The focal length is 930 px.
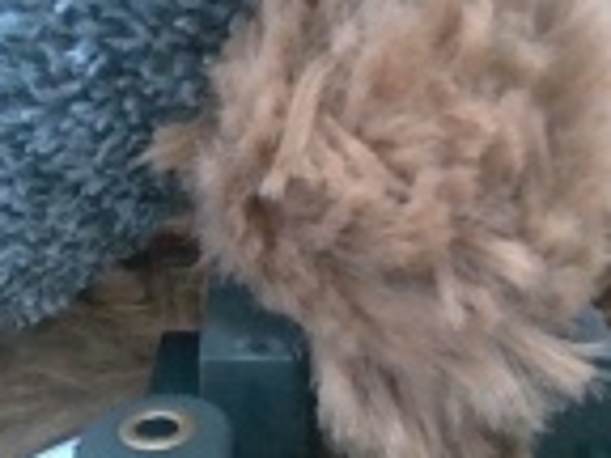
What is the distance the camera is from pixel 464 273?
0.251 feet

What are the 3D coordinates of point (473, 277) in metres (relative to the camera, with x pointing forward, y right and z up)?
(0.077, 0.014, -0.004)

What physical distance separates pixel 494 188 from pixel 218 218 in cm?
2.4

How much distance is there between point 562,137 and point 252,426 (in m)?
0.036

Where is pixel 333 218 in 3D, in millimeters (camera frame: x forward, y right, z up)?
(76, 2, 1)

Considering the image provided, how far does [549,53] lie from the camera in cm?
7.9

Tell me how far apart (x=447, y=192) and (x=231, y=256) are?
0.020 metres

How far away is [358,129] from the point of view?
0.076 m

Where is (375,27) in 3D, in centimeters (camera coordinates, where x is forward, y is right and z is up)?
(7.6, 0.6, 1.7)

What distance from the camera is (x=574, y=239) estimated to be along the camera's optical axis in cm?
7.8

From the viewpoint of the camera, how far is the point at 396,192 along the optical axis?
0.249 feet

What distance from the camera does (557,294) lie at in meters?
0.078

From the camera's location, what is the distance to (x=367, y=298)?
78 mm

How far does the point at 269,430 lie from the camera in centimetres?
7.9

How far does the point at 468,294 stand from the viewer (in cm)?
7.6
